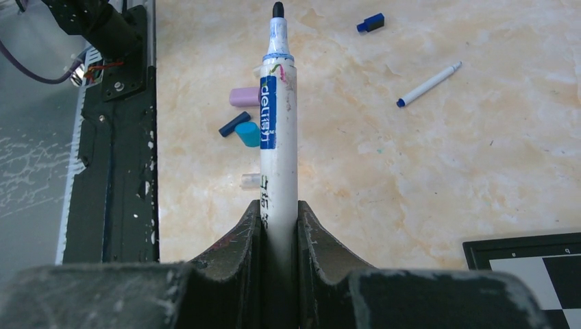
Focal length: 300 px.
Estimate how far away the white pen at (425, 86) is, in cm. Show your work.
Real size ≈ 8.7 cm
Edges: (397, 105), (461, 63)
Apparent size = √((461 − 397)² + (105 − 63)²) = 77 px
Depth = focal length × real size ÷ apparent size = 300 × 8.7 ÷ 77 = 33.9 cm
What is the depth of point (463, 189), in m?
0.274
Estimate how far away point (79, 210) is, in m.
0.365
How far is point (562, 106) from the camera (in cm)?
28.2
